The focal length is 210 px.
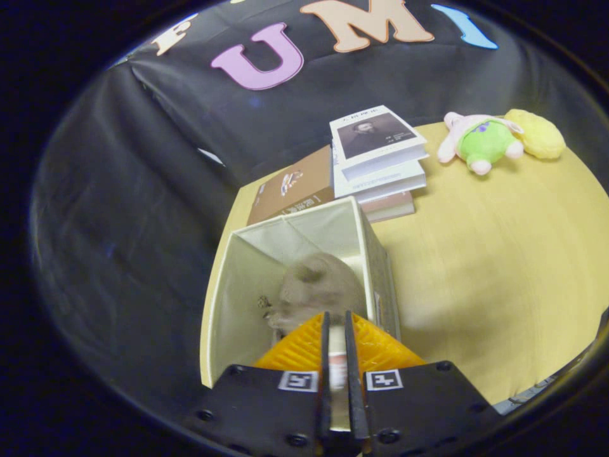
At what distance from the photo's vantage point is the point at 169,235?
63.4 centimetres

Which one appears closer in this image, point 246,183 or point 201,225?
point 201,225

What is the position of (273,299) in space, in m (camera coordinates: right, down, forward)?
(-0.055, 0.134, 0.324)

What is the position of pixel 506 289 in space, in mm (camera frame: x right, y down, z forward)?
(301, 105, 189)

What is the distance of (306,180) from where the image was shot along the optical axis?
18.33 inches

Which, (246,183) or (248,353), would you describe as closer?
(248,353)

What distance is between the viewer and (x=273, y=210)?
1.633 ft

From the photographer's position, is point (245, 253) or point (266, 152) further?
point (266, 152)

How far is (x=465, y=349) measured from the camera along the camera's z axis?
180 millimetres

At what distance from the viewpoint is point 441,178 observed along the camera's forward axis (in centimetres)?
35.4

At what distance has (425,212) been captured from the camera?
0.338 meters

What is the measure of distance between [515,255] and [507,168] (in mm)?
243

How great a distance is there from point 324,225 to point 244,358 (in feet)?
0.792

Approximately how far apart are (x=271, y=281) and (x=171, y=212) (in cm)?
57.0

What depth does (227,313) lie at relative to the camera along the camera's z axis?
0.243 m

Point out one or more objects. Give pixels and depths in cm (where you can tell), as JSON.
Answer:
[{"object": "grey-brown shoe", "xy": [318, 289]}, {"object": "yellow table", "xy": [498, 273], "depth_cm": 21.0}, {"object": "open white storage box", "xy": [245, 285], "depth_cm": 28.8}, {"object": "brown book", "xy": [292, 190], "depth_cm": 48.1}, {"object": "yellow plush", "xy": [535, 133]}]

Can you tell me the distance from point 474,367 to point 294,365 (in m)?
0.296

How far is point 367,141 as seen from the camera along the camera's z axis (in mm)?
373
